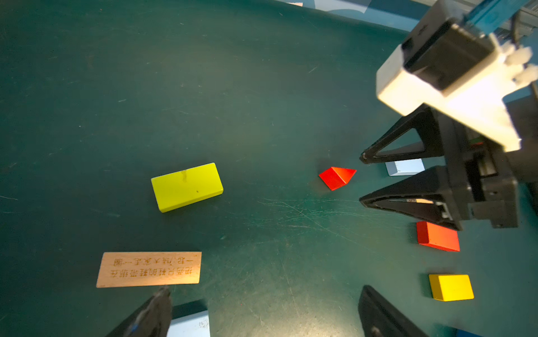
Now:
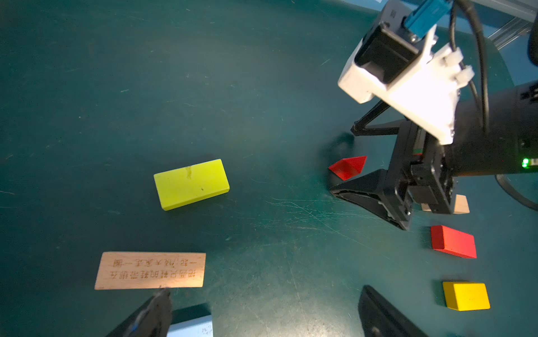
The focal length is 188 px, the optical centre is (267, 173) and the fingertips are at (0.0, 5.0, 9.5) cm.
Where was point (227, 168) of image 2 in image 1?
[221, 171]
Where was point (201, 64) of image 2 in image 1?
[194, 74]
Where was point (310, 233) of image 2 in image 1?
[301, 231]
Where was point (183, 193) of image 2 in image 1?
[180, 196]
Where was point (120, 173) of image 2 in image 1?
[118, 178]
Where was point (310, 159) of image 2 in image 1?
[300, 161]
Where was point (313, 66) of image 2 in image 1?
[302, 74]
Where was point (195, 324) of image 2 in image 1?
[192, 319]
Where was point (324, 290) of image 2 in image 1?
[315, 285]
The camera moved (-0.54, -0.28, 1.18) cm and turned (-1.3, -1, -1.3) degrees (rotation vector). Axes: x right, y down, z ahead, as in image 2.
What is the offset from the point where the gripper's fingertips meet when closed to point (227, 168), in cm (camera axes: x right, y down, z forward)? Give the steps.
Same point in image 1: (221, 171)
Lens distortion: small
Corrected for the turn = (221, 171) rotated by (1.3, 1, 1.3) degrees = (225, 166)
Parallax in x = 225 - 227 = -2 px, too small to triangulate
Estimated depth ≈ 19.1 cm
Right of the camera = (x - centre x) · depth / focal length = (227 - 267) · 19.1 / 188 = -4.1 cm
Down from the camera = (y - centre y) · depth / focal length = (168 - 173) · 19.1 / 188 = -0.5 cm
From the fingertips = (right, down, depth) - fingertips = (-4.1, -0.5, 19.1) - (0.0, 5.0, 9.5) = (-4.1, -5.5, 9.6) cm
Between the fingers? no
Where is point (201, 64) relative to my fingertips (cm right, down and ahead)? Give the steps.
Same point in image 1: (194, 74)
Lens distortion: small
Corrected for the turn = (194, 74) rotated by (1.3, 1, 1.3) degrees = (199, 68)
Parallax in y = 68 - 64 = 4 px, too small to triangulate
Estimated depth ≈ 21.3 cm
Right of the camera ≈ -7.5 cm
Down from the camera ≈ -11.5 cm
From the fingertips = (right, down, depth) - fingertips = (-7.5, -11.5, 21.3) - (0.0, 5.0, 9.5) = (-7.5, -16.5, 11.8) cm
Between the fingers? no
